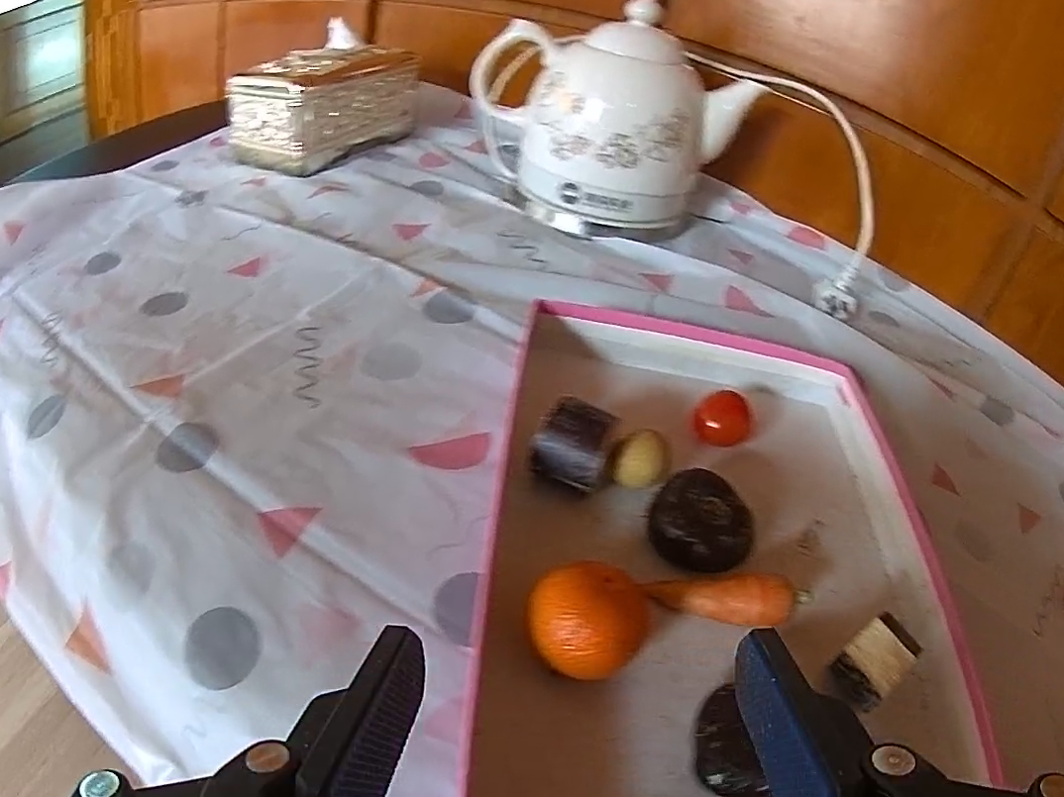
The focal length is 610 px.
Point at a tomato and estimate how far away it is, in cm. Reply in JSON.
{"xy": [722, 418], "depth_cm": 27.8}
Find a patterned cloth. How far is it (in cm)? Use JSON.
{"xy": [207, 381], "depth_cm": 25.8}
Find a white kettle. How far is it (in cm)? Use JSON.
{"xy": [618, 139], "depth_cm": 38.7}
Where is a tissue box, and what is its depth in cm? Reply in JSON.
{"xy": [323, 104], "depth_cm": 42.2}
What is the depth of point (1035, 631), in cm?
26.0
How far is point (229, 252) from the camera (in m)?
0.347
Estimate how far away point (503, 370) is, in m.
0.306
